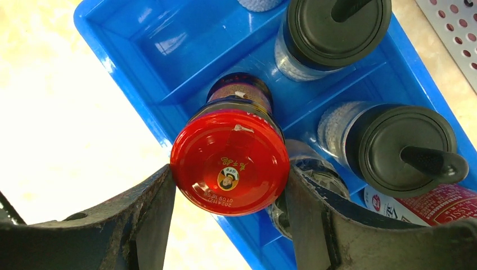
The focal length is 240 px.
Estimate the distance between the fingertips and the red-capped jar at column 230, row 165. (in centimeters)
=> 2.3 centimeters
